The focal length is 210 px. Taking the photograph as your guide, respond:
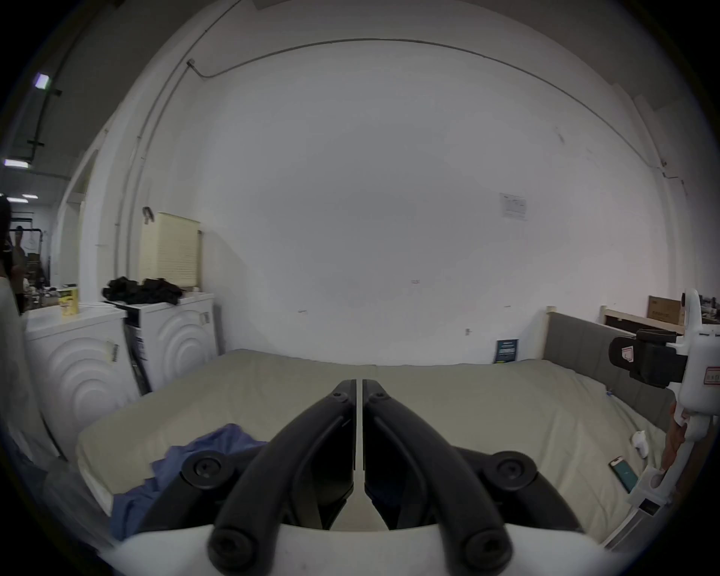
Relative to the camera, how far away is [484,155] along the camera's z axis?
1.053 metres

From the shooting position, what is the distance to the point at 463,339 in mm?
1153

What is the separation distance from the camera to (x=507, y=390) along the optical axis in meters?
0.746

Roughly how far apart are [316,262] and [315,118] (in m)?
1.001

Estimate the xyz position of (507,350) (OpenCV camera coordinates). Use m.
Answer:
(0.953, 0.399, 1.127)

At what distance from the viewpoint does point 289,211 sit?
1182mm

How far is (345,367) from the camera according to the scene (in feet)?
3.531

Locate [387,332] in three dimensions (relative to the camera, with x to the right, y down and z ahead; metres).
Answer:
(0.155, 0.246, 1.183)

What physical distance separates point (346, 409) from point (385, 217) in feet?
3.811

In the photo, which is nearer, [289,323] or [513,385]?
[513,385]

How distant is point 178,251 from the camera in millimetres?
1006

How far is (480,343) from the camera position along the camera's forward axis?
114.6 cm

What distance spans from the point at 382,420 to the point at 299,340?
1246 mm

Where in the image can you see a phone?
[623, 473]

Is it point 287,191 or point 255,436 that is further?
point 287,191

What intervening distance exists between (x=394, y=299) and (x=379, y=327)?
0.179 metres

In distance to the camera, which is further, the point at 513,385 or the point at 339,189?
the point at 339,189

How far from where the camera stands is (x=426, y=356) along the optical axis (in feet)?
3.853
